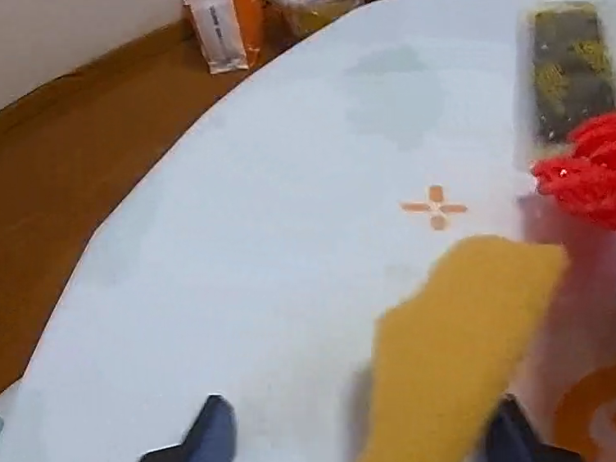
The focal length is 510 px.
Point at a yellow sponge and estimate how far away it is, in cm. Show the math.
Pixel: (446, 353)
Endpoints: (373, 365), (486, 424)
Size in the image = √((486 - 373)² + (424 - 365)²) = 127 px
Physical size ≈ 2.6 cm
Depth = focal length × physical size / size in the image = 510 × 2.6 / 127 = 10.4 cm
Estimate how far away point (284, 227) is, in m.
0.162
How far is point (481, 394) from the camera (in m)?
0.097
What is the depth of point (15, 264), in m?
1.080
